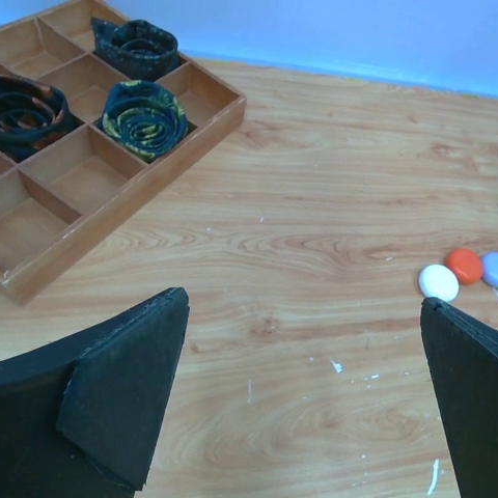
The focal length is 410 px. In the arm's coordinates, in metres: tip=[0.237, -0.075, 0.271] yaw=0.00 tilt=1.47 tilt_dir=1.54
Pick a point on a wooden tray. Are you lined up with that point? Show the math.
Wooden tray: pixel (39, 212)
Spot straight below the gripper: (225, 430)
Offset right in the picture ≈ -0.215 m
Offset up in the picture ≈ 0.191 m
Picture right, in the arm's axes = (cos(yaw), sin(yaw)) = (cos(0.00), sin(0.00)) = (1.000, 0.000)
Picture up, in the arm's axes = (-sin(yaw), cos(yaw)) = (0.000, 1.000)
Move = offset right × picture right + offset up × picture up = -0.215 × (1.000, 0.000) + 0.191 × (0.000, 1.000) = (-0.215, 0.191) m
Goal = tip + move = (0.237, -0.075) + (-0.215, 0.191) = (0.022, 0.116) m
Length of the move = √((-0.215)² + 0.191²) = 0.288 m
Lined up (within 0.02 m)? 0.288 ≥ 0.02, so no
